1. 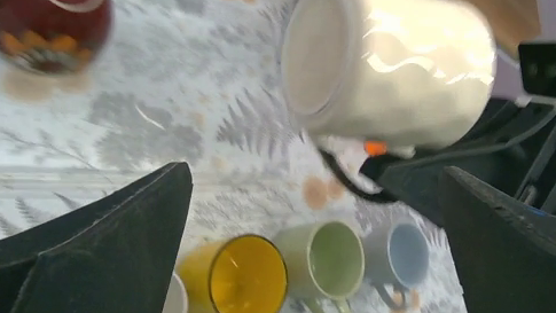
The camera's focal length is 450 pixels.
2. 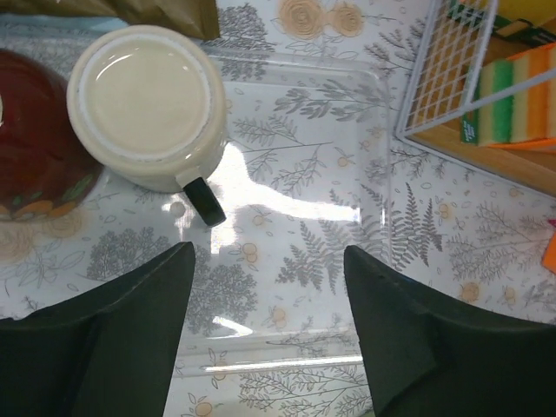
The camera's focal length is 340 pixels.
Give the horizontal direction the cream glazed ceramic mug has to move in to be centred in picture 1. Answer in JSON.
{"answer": "left"}

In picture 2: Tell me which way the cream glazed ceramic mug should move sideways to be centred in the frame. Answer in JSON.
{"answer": "right"}

